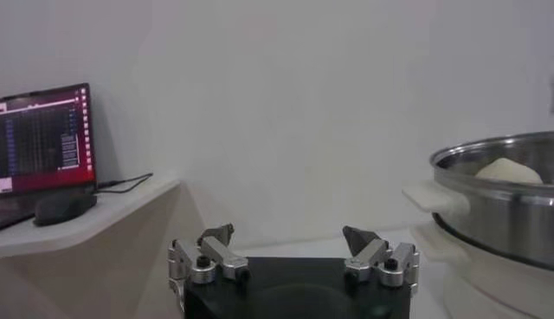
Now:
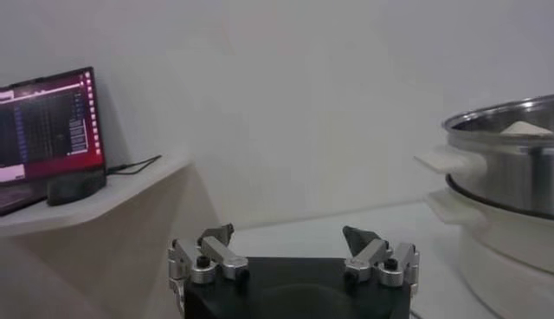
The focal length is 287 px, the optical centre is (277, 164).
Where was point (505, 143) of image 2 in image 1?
[488, 187]
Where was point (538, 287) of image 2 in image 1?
out of view
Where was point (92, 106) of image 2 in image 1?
[86, 121]
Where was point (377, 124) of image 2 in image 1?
[368, 150]
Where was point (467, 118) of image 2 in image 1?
[453, 152]
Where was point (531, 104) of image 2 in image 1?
[513, 141]
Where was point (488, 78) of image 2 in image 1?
[475, 110]
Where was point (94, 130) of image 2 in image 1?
[87, 146]
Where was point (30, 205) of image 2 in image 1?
[16, 223]
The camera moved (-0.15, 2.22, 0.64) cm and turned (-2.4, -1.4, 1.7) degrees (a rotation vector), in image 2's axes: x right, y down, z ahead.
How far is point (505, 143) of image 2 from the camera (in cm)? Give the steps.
Same point in image 1: (488, 187)
Lens distortion: small
With the camera's turn undone = (488, 187) rotated by (2.4, 1.4, -1.7) degrees = (499, 169)
Disparity in y = 169 − 143 = 26 px
Pixels from centre = 169 − 164 = 5 px
Depth = (focal length × move down − pixels from centre × move ahead) ÷ disparity = (287 × 2.22 − 5 × 0.64) ÷ 26 = (637.14 − 3.2) ÷ 26 = 633.94 ÷ 26 = 24.4 cm
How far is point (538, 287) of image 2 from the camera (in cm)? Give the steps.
Same point in image 1: out of view, so can't triangulate
Depth by eye ≈ 24.5 cm
